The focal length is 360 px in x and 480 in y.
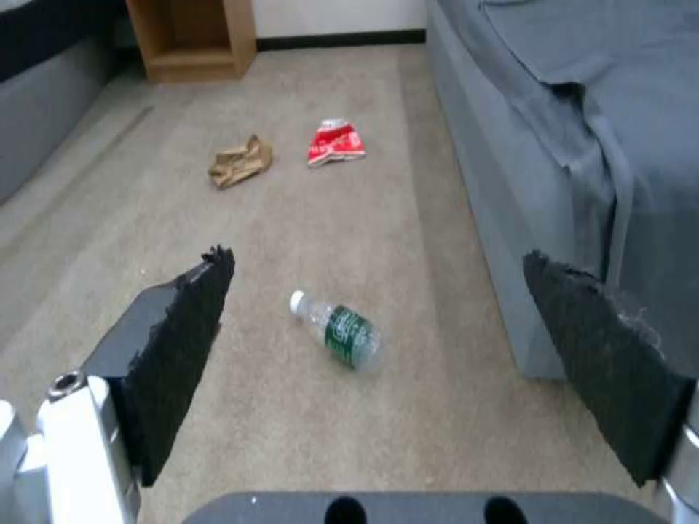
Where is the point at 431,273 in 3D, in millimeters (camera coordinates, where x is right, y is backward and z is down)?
(164, -714, 14)

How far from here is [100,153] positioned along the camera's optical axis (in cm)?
111.7

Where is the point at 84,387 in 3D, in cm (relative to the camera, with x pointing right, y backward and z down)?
(-4.9, -6.4, 1.7)

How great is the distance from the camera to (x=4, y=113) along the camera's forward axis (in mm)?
972

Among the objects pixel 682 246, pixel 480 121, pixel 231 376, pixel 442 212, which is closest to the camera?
pixel 682 246

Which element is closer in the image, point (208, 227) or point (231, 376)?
point (231, 376)

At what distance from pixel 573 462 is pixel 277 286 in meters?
0.534

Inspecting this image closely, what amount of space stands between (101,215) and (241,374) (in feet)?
1.971

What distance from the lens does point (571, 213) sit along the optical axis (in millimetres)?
364

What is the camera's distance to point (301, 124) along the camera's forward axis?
3.873 feet

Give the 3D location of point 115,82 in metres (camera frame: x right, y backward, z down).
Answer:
(-1.035, -1.546, -0.600)

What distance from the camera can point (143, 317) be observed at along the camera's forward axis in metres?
0.079

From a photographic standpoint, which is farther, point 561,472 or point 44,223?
point 44,223

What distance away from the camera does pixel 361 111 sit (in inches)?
48.20

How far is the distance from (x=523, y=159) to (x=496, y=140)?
0.121m

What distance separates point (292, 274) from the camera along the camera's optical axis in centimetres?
73.0

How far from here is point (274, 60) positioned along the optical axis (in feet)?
5.357

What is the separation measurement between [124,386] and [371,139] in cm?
107.2

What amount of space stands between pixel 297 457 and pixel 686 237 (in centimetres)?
47.6

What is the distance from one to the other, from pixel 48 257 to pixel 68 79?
714 millimetres

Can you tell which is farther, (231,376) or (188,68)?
(188,68)

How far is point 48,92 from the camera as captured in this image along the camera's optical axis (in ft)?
3.715

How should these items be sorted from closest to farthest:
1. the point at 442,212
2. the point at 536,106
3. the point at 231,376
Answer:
the point at 536,106 < the point at 231,376 < the point at 442,212
